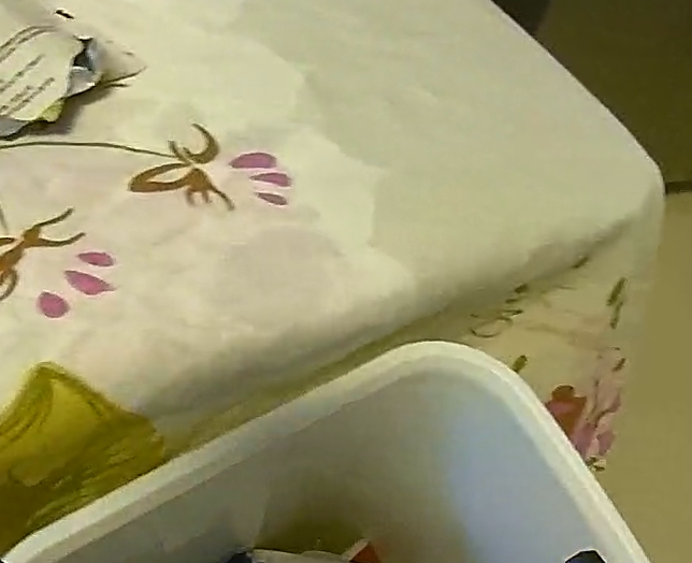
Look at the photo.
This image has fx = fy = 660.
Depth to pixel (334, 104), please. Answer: Approx. 241 mm.
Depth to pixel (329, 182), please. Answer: Approx. 216 mm.
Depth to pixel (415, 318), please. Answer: Approx. 216 mm.
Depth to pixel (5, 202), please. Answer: Approx. 180 mm.
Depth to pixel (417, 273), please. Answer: Approx. 204 mm.
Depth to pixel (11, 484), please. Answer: Approx. 155 mm.
